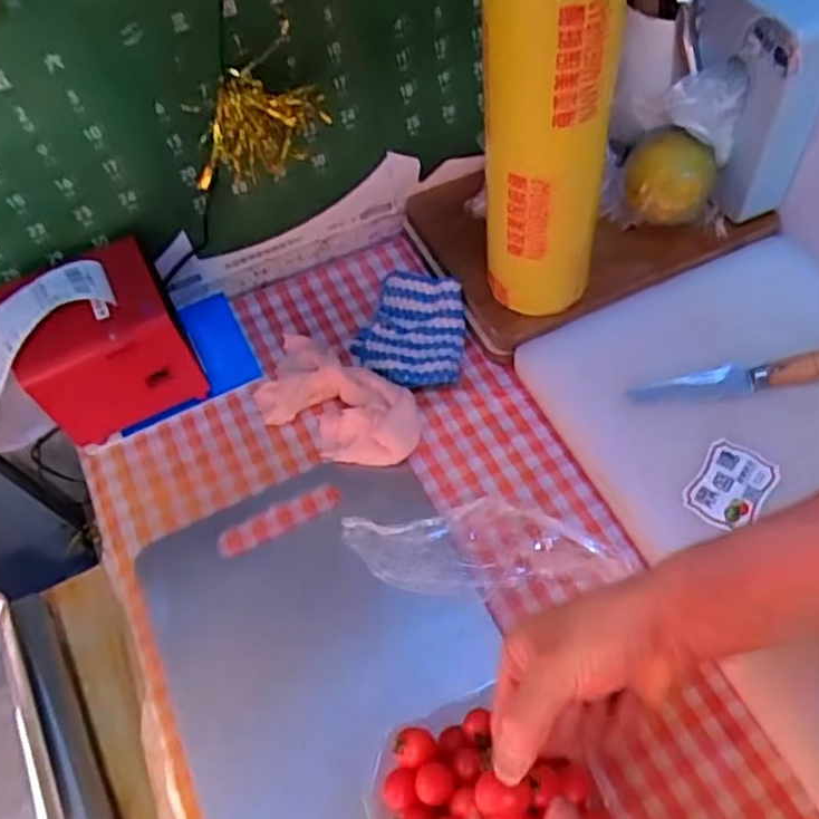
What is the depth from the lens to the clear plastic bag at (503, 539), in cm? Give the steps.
Opposite edges: (369, 570), (629, 558)
Real size across the line of sight ≈ 20.7 cm
Apparent size = √((629 - 369)² + (570 - 558)²) = 260 px
Focal length ≈ 750 px
Distance = focal length × real size / apparent size = 750 × 20.7 / 260 = 59.7 cm
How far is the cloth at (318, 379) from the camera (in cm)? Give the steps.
Opposite edges: (275, 369), (418, 445)
Real size across the line of sight ≈ 14.4 cm
Apparent size = √((418 - 275)² + (445 - 369)²) = 162 px
Distance = focal length × real size / apparent size = 750 × 14.4 / 162 = 66.7 cm
